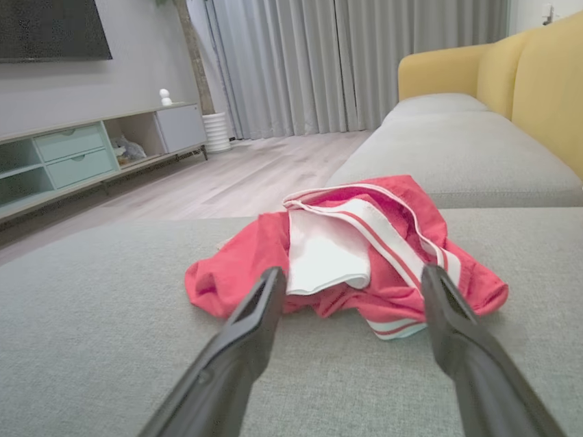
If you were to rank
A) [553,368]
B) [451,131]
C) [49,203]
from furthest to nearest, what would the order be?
[49,203] > [451,131] > [553,368]

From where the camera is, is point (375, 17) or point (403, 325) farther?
point (375, 17)

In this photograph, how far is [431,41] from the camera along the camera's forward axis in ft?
10.643

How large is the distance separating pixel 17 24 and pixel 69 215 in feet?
3.683

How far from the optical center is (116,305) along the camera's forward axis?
0.353m

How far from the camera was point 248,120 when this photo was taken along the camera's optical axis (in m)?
4.278

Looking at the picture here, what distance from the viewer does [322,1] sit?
3.514 meters

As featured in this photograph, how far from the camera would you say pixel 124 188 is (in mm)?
2730

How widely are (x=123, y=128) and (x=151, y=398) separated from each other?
311.1cm

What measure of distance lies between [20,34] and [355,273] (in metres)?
2.780

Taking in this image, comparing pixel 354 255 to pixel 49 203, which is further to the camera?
pixel 49 203

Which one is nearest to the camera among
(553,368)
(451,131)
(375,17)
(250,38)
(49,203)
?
(553,368)

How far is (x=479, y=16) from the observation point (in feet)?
9.891

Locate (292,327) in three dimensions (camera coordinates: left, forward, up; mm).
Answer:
(-1, 265, -86)

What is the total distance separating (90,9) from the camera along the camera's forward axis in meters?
2.647

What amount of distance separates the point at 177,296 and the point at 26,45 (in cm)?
262.6

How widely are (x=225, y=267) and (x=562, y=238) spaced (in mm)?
337

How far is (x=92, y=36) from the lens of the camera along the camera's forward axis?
2.661 meters

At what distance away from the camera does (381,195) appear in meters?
0.286

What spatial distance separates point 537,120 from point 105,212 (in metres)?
2.259

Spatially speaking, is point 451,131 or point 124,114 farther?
point 124,114

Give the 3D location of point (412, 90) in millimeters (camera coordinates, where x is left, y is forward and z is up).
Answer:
(-1016, 2809, 1077)

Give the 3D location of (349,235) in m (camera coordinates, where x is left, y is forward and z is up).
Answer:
(-0.045, 0.260, -0.014)
